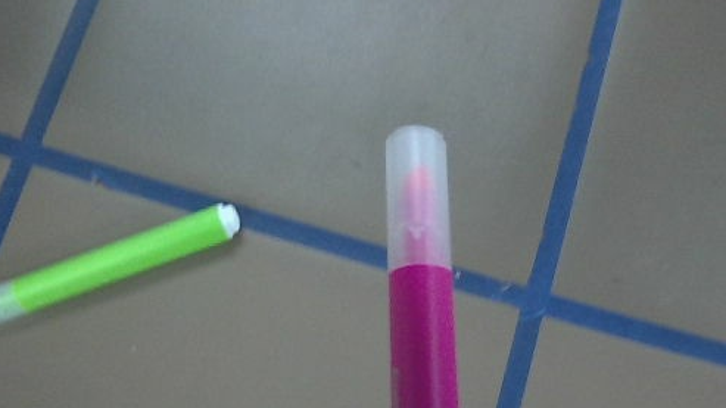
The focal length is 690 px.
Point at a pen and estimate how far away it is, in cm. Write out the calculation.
Location: (130, 255)
Edges: (80, 255), (93, 289)
Size in pixels = sqrt((93 - 80)**2 + (289 - 255)**2) = 36 px
True size ~ 1.6 cm
Depth = focal length * true size / size in pixels = 690 * 1.6 / 36 = 30.7 cm
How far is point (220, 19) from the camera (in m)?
0.324
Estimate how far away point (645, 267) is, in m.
0.298
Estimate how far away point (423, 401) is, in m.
0.155
